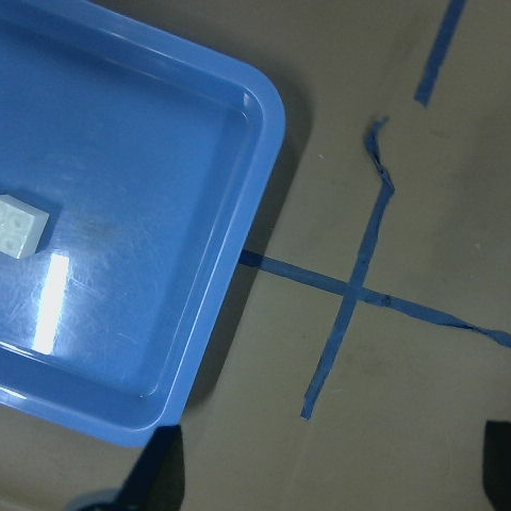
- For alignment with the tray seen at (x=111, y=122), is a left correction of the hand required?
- Yes
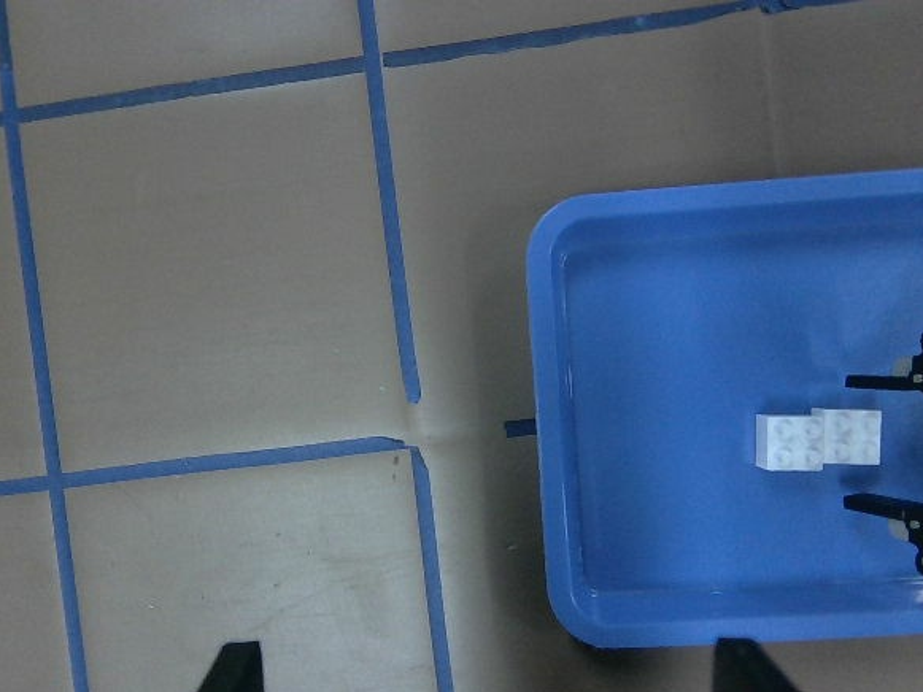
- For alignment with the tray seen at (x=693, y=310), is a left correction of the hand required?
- No
